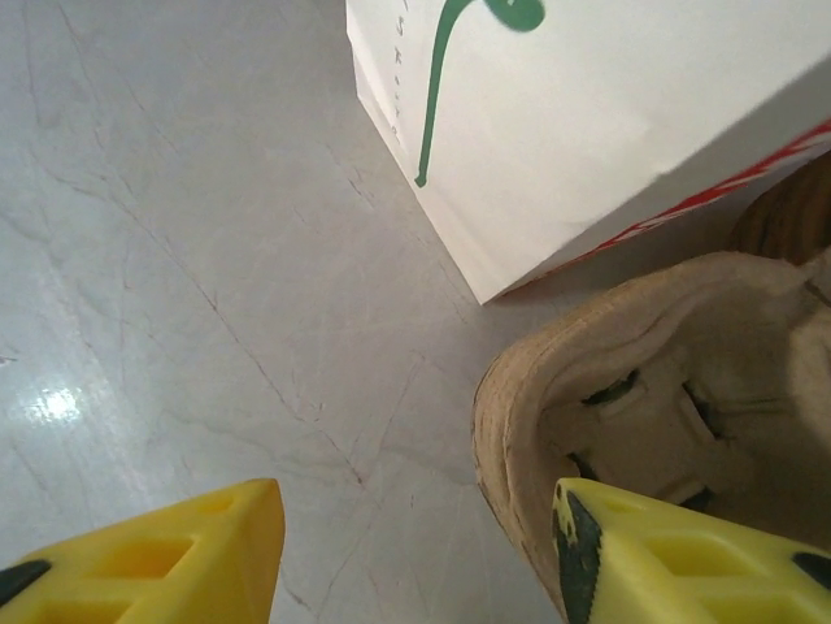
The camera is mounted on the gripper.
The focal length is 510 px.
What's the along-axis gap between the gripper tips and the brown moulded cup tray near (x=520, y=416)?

3.6 cm

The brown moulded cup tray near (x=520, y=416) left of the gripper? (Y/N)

N

